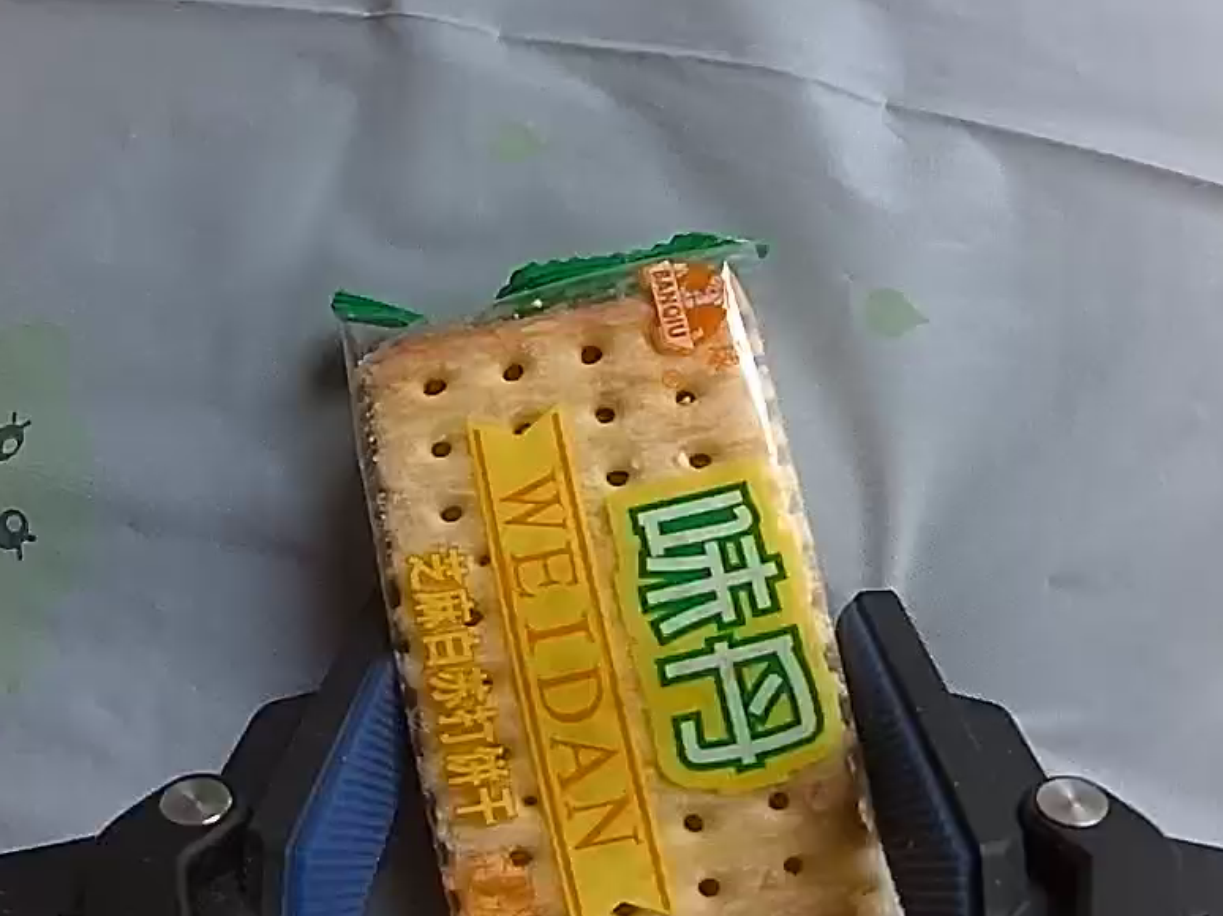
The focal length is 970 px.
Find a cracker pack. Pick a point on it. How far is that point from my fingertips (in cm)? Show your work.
Where the fingertips would meet: at (636, 624), depth ≈ 12.9 cm
Cracker pack: at (612, 624), depth ≈ 10.2 cm
Forward = object depth - fingertip depth = 10.2 - 12.9 = -2.7 cm
Right of the fingertips ≈ -0.3 cm
Down from the fingertips ≈ -0.8 cm
Total distance = sqrt(forward^2 + right^2 + down^2) = sqrt((-2.7)^2 + (-0.3)^2 + (-0.8)^2) = 2.8 cm
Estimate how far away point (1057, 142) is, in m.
0.14
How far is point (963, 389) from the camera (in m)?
0.13
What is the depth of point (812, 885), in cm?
9.2
